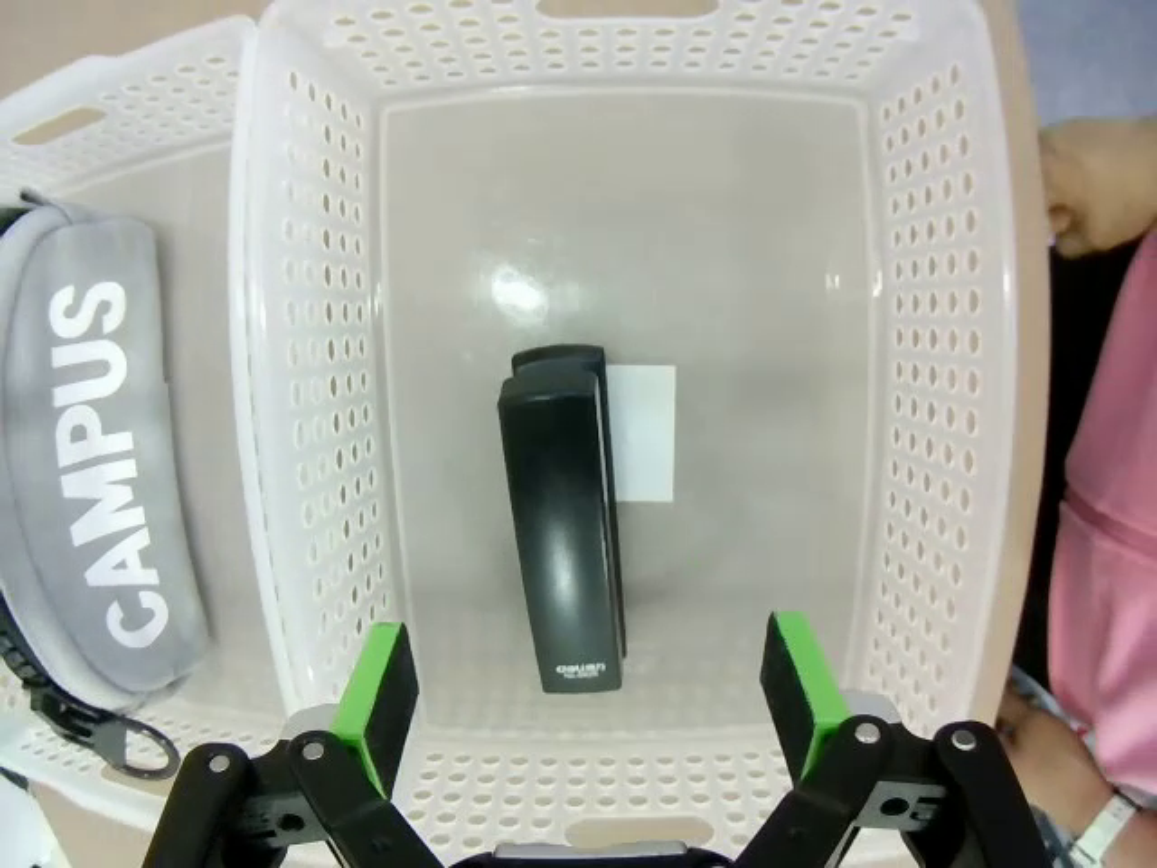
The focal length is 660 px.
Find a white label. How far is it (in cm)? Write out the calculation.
Location: (646, 436)
Edges: (642, 366), (642, 501)
Size in the image = 501 - 366 = 135 px
Physical size ≈ 5.0 cm
Distance from the camera = focal length * physical size / size in the image = 660 * 5.0 / 135 = 24.4 cm
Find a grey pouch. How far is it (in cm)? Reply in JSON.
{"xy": [98, 489], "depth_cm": 21.0}
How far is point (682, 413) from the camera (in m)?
0.235
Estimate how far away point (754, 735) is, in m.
0.254
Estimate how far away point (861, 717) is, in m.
0.096
